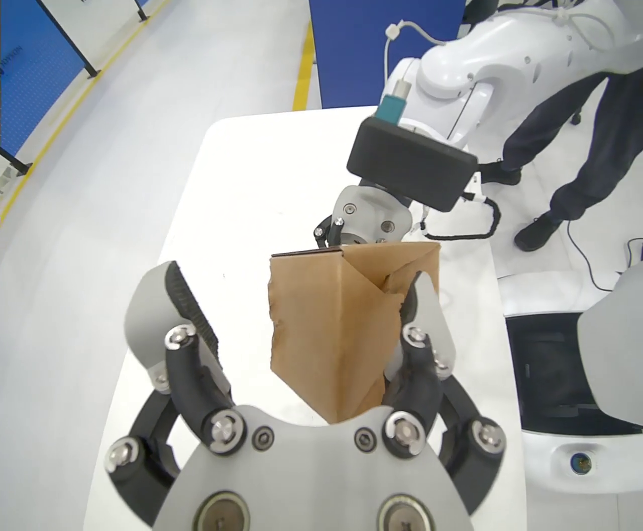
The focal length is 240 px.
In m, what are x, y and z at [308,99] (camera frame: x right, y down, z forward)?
(-0.024, -1.172, 1.620)

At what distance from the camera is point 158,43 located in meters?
2.351

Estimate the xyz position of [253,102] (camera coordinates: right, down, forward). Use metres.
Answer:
(-0.421, -1.209, 1.697)

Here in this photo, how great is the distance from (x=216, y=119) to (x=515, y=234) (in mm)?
1958

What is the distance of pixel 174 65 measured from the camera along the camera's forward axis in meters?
2.098

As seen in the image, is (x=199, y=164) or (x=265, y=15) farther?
(x=265, y=15)

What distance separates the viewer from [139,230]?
138.5cm

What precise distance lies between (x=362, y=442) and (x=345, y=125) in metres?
0.607

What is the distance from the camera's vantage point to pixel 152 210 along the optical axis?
1433 millimetres

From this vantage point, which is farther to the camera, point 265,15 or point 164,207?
point 265,15

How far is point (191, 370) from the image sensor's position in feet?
0.238

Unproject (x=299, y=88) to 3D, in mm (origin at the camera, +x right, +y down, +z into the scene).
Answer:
(-90, -1303, 1685)

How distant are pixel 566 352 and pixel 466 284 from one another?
1.923ft

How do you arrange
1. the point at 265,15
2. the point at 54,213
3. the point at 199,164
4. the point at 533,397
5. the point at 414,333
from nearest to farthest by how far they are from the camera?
the point at 414,333 → the point at 199,164 → the point at 533,397 → the point at 54,213 → the point at 265,15

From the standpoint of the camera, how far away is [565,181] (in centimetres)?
111.7

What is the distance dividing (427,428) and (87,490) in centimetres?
155.3

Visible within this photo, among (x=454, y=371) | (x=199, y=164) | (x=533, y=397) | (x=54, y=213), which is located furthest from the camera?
(x=54, y=213)

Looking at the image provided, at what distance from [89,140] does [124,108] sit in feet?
1.321

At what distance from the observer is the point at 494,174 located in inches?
45.09

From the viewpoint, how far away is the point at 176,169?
1.545m

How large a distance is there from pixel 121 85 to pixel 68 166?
1.015m

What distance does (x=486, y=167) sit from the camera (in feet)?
3.778

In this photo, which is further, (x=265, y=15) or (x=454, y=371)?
(x=265, y=15)
